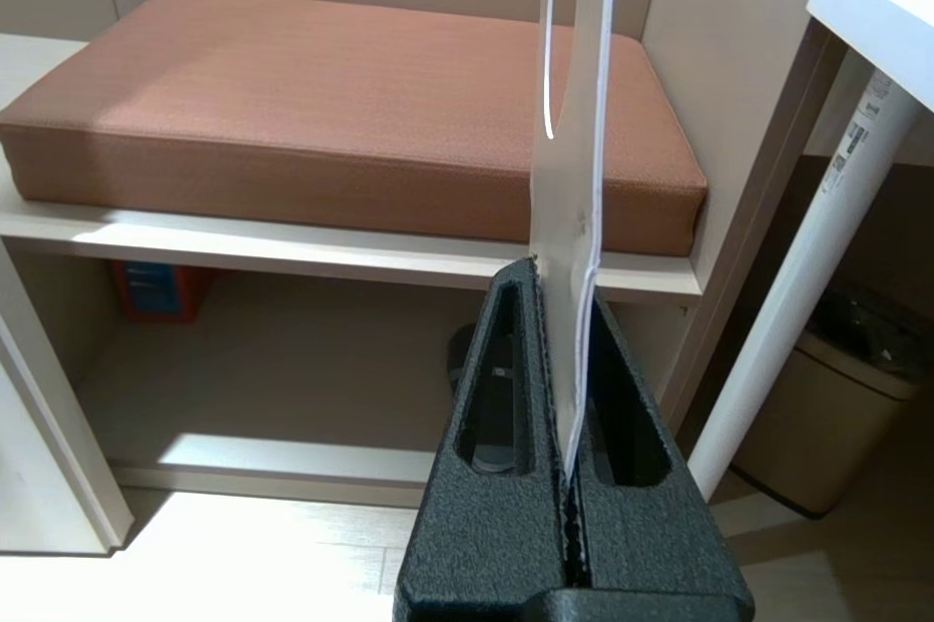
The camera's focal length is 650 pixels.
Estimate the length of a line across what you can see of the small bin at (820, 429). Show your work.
Real size ≈ 32.7 cm
Endpoints: (781, 501), (891, 303)
Apparent size = sqrt((891 - 781)^2 + (501 - 303)^2) = 227 px
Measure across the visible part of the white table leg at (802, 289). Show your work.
Real size ≈ 3.8 cm
Endpoints: (776, 277), (819, 298)
Apparent size = sqrt((819 - 776)^2 + (298 - 277)^2) = 48 px
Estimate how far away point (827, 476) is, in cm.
89.3
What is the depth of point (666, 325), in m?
0.73
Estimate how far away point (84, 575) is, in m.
0.80
